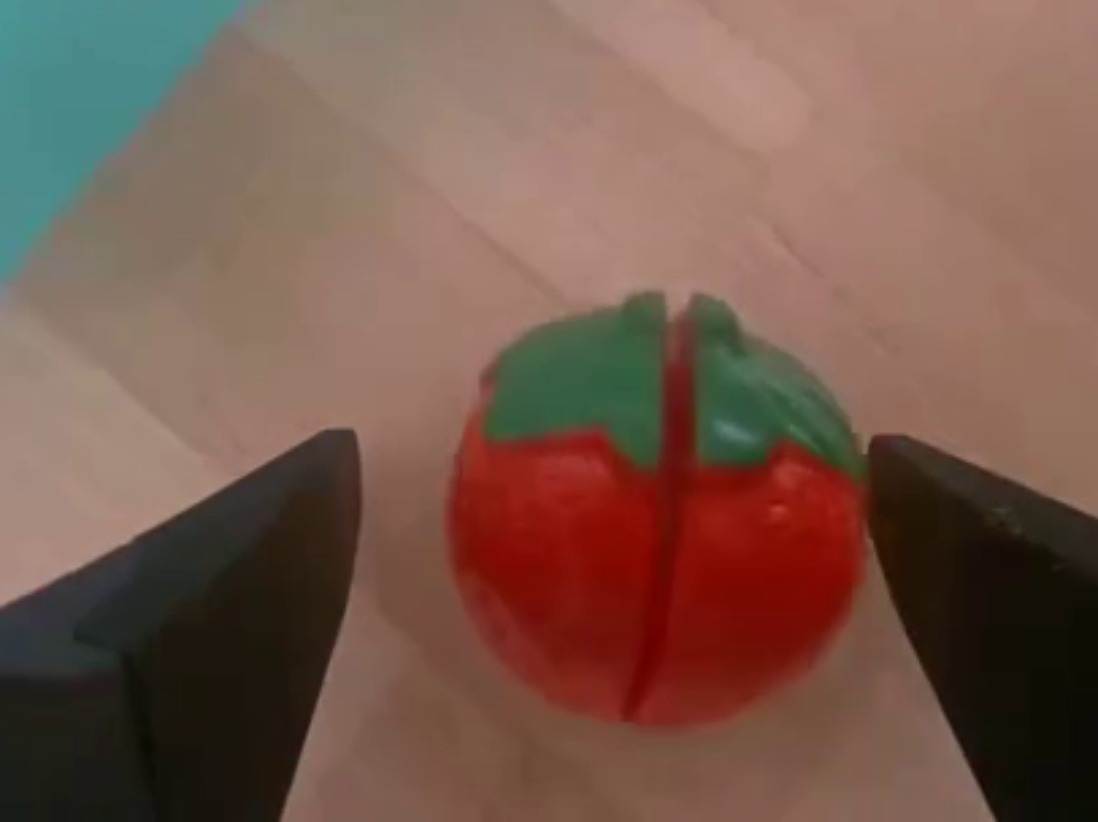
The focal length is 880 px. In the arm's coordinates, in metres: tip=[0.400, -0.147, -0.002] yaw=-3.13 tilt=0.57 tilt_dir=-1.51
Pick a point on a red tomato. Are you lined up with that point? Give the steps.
Red tomato: pixel (658, 523)
Going straight down, the gripper lands at: (629, 479)
Offset right in the image ≈ 0.001 m
Offset up in the image ≈ -0.005 m
Image right, in the arm's axes = (cos(yaw), sin(yaw)) = (cos(-3.13), sin(-3.13)) = (-1.000, -0.012)
Image up, in the arm's axes = (-sin(yaw), cos(yaw)) = (0.012, -1.000)
Move = offset right × image right + offset up × image up = 0.001 × (-1.000, -0.012) + (-0.005) × (0.012, -1.000) = (-0.001, 0.005) m
New position = tip + move = (0.400, -0.147) + (-0.001, 0.005) = (0.399, -0.142) m
Distance to move = √((-0.001)² + 0.005²) = 0.005 m
Lined up (within 0.02 m)? 0.005 < 0.02, so yes
